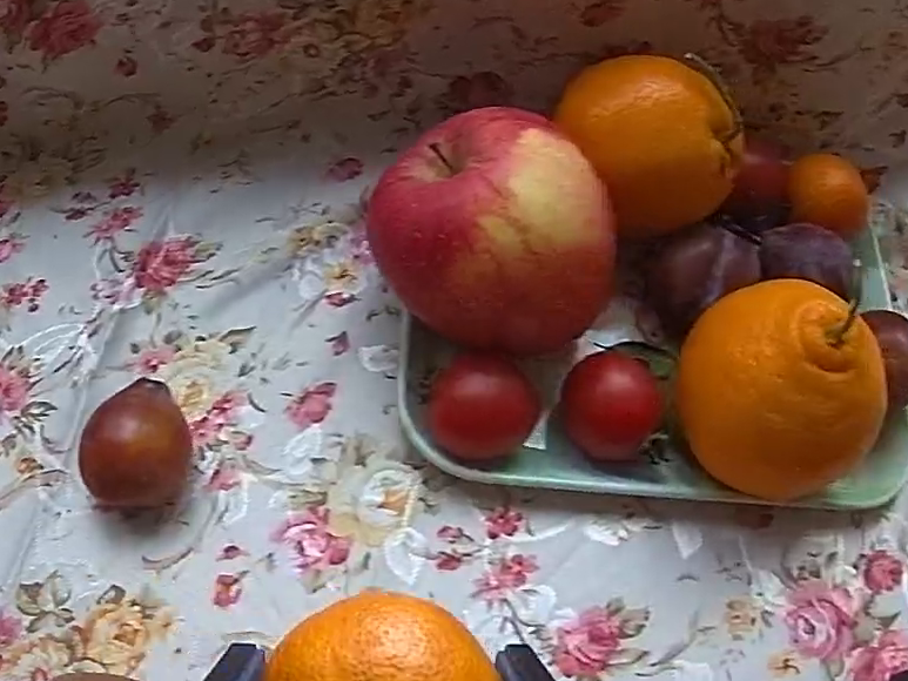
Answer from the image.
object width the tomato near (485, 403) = 35 mm
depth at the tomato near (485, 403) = 265 mm
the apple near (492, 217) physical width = 79 mm
